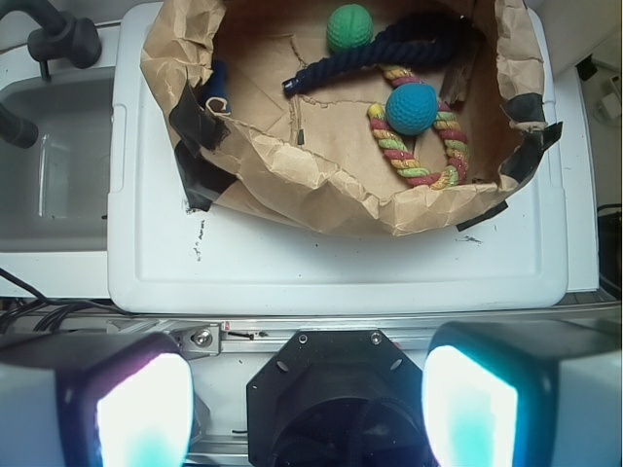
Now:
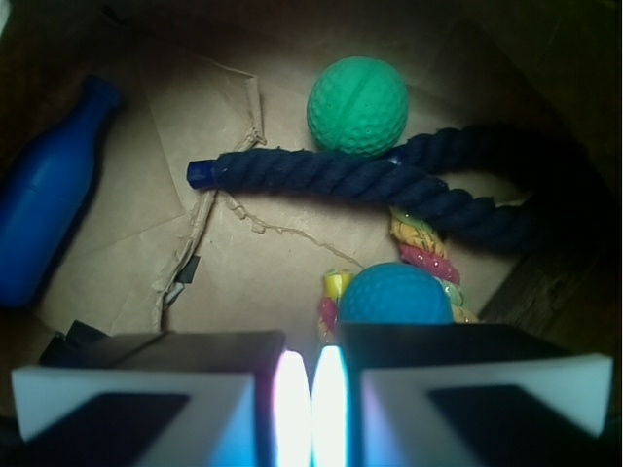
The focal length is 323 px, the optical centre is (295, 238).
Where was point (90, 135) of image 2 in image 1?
[222, 91]
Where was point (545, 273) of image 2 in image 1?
[457, 66]
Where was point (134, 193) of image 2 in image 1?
[254, 114]
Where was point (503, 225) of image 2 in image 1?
[430, 51]
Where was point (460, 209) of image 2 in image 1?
[411, 51]
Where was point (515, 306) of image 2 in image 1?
[452, 85]
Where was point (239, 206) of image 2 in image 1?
[311, 98]
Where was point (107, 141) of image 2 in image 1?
[226, 95]
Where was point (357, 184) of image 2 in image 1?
[366, 56]
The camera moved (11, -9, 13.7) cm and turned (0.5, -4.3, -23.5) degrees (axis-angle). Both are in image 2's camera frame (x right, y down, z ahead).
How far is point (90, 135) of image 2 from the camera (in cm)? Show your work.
Same point in image 1: (222, 91)
Lens distortion: too large to triangulate
Depth ~ 14.6 cm
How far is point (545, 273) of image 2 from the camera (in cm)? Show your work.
Same point in image 1: (457, 66)
Lens distortion: too large to triangulate
Depth ~ 12.1 cm
